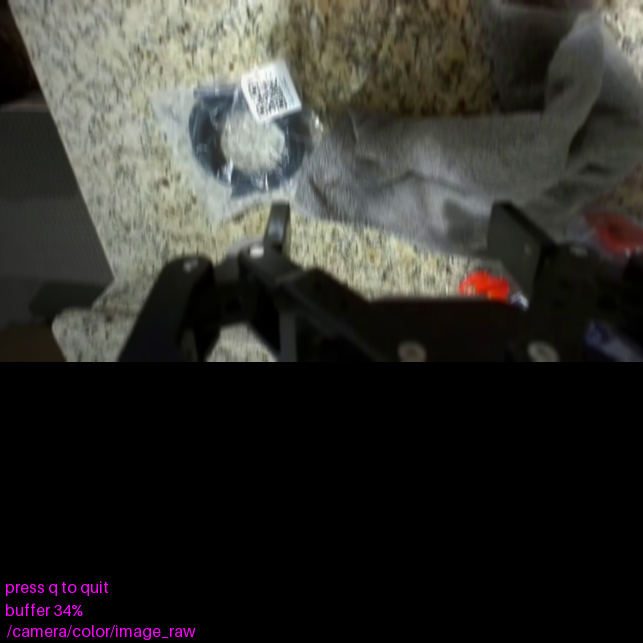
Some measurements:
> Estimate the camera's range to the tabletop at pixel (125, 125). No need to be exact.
18 inches
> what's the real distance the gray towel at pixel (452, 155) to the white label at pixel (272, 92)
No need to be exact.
7 inches
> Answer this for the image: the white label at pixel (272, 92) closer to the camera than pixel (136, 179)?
yes
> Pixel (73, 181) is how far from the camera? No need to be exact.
63 inches
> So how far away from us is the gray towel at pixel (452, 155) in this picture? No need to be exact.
12 inches
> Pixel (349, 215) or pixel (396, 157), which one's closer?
pixel (396, 157)
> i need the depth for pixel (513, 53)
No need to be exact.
13 inches
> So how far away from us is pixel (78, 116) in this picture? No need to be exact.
18 inches
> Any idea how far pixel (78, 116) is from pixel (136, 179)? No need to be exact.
4 inches
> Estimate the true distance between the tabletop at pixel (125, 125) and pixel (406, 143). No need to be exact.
13 inches
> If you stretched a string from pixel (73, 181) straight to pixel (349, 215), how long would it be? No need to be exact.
64 inches
